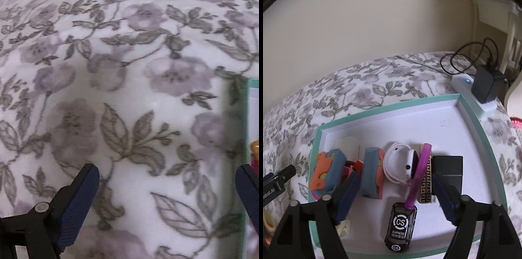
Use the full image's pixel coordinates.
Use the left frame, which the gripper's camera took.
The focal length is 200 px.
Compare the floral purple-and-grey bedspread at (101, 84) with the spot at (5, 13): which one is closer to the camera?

The floral purple-and-grey bedspread at (101, 84)

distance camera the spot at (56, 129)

21.0 centimeters

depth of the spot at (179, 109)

19.5 centimeters

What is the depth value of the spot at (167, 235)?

15.2 centimeters

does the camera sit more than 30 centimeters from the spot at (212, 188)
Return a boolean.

False

